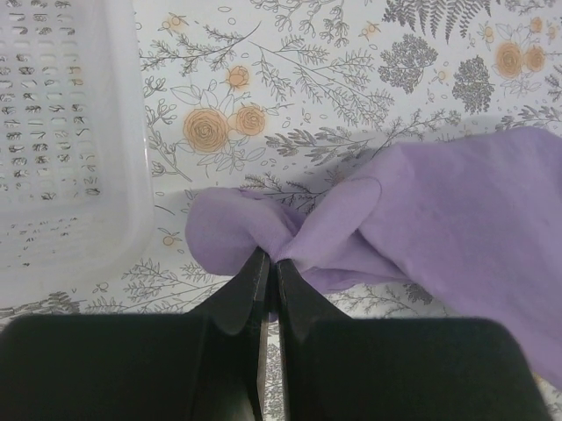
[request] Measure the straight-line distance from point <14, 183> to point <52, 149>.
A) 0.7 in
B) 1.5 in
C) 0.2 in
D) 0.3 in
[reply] B
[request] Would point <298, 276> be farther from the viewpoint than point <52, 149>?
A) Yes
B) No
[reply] B
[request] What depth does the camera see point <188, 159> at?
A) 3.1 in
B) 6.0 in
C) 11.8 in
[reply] C
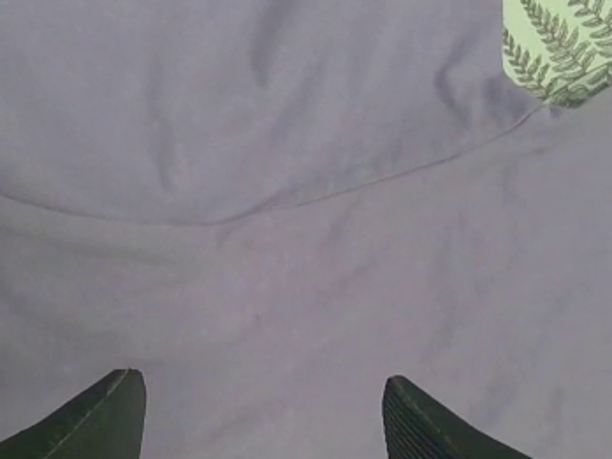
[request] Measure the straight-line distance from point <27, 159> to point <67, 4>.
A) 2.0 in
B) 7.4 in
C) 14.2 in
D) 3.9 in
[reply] A
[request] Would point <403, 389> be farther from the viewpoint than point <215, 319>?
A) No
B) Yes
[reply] A
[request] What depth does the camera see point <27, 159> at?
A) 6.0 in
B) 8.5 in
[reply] B
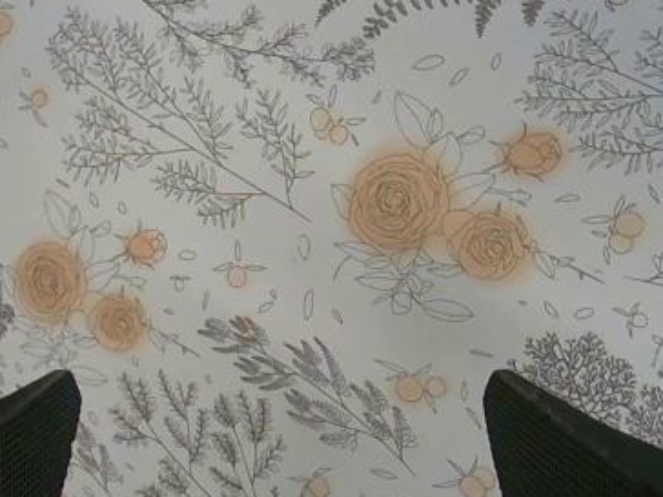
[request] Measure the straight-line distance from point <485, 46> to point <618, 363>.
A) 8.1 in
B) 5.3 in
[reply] B
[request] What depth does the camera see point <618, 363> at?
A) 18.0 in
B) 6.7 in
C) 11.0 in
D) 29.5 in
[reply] C
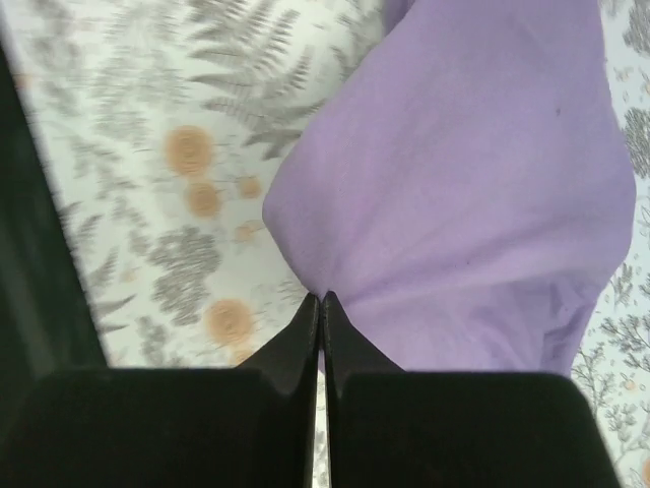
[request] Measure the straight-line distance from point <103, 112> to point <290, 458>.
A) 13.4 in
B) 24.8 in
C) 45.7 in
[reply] A
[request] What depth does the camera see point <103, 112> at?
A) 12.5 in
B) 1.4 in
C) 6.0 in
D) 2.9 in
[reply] A
